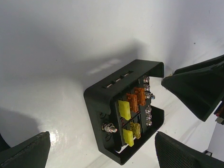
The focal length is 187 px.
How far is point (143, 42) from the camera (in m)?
0.214
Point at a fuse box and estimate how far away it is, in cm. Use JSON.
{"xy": [123, 116], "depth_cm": 17.9}
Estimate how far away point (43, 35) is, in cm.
13.4
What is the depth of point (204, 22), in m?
0.310
